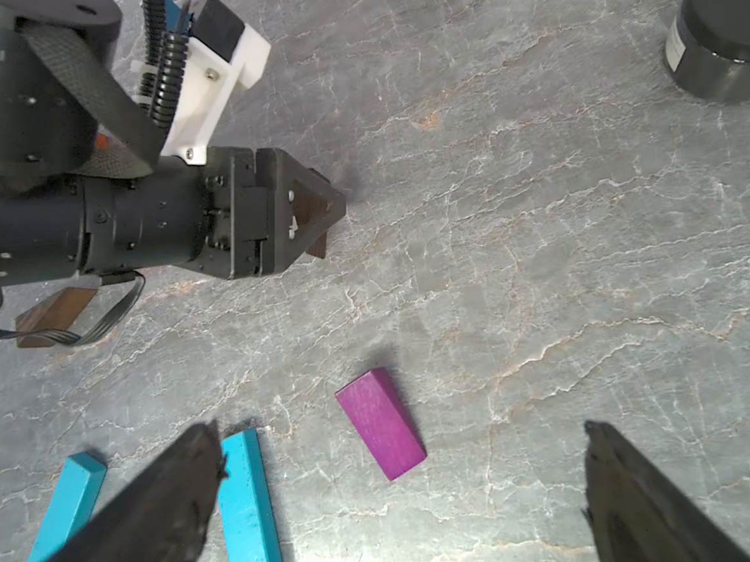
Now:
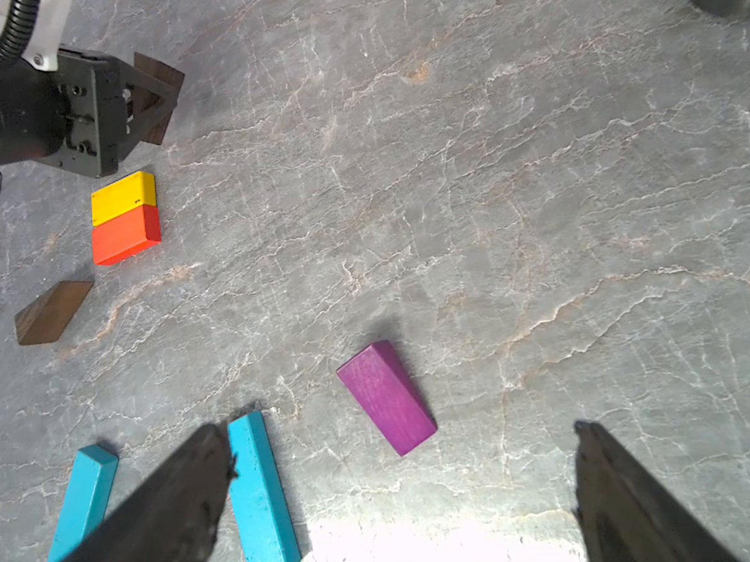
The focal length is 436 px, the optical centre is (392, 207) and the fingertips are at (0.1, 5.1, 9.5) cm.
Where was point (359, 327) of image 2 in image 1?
[358, 353]
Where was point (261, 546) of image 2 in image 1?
out of view
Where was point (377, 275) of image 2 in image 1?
[378, 304]
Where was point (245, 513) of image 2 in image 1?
[233, 529]
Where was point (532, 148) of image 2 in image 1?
[528, 198]
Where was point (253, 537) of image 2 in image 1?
[240, 553]
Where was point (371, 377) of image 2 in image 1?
[367, 401]
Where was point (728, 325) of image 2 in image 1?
[698, 375]
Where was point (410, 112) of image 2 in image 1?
[418, 155]
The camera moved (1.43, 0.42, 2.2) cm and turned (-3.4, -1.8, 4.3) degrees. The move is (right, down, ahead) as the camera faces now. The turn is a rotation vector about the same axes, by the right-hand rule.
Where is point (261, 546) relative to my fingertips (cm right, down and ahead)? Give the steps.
Same point in image 1: out of view, so can't triangulate
Depth by eye ~ 27.3 cm
Right of the camera ~ -8.2 cm
Down from the camera ~ 19.9 cm
From the fingertips = (right, down, depth) - fingertips = (-8.2, 19.9, 27.3) - (0.1, 5.1, 9.5) = (-8.3, 14.8, 17.8) cm
Between the fingers? no
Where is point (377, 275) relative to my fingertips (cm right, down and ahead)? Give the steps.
Same point in image 1: (378, 304)
Lens distortion: small
With the camera's turn undone = (378, 304) rotated by (3.4, 1.8, -4.3) degrees = (398, 277)
Shift in x = 398 - 377 = 21 px
Pixels from centre = 398 - 392 = 6 px
Depth = (focal length * move right - pixels from centre * move ahead) / shift = (436 * 1.43 - 6 * 2.2) / 21 = (623.48 - 13.2) / 21 = 610.28 / 21 = 29.1 cm
Right of the camera ~ -1.0 cm
Down from the camera ~ 4.2 cm
From the fingertips = (right, down, depth) - fingertips = (-1.0, 4.2, 29.1) - (0.1, 5.1, 9.5) = (-1.1, -0.9, 19.6) cm
Between the fingers? no
